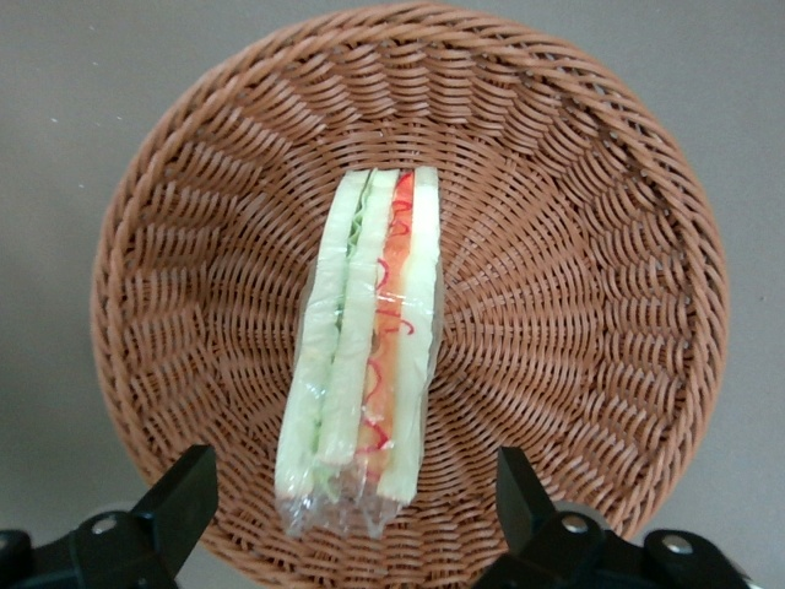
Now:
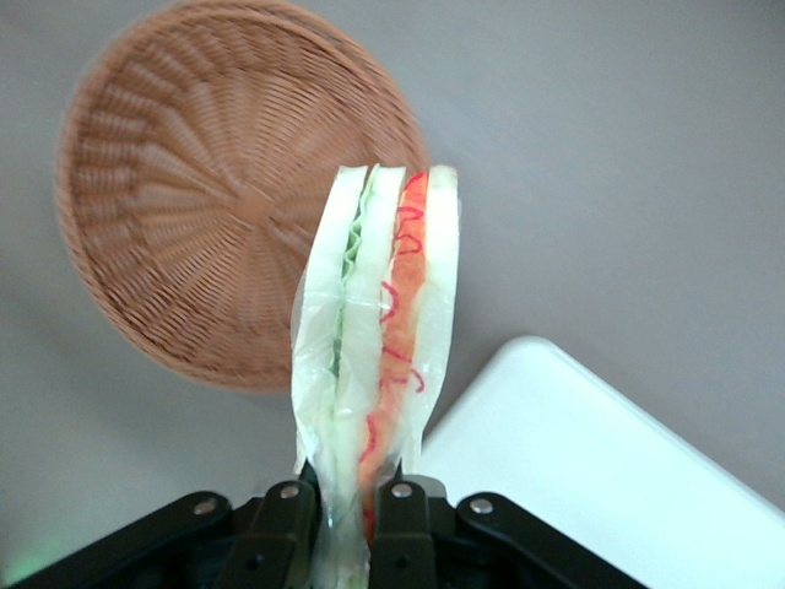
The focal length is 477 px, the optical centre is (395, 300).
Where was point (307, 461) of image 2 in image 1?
on the gripper
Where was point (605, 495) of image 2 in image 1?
out of view
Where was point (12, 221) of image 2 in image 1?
out of view
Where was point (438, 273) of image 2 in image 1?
moved
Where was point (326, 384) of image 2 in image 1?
moved
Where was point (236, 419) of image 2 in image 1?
out of view
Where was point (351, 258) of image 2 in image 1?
moved
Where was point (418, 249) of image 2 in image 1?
moved
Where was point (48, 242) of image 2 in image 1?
[53, 301]
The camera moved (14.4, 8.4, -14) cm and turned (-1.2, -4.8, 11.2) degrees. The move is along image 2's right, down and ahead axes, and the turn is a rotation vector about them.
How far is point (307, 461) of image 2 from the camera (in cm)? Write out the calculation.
In image 1: it moves with the camera, so can't triangulate
Depth ≈ 13.2 cm
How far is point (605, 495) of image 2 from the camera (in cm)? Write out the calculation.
In image 1: out of view, so can't triangulate
Depth ≈ 44.3 cm
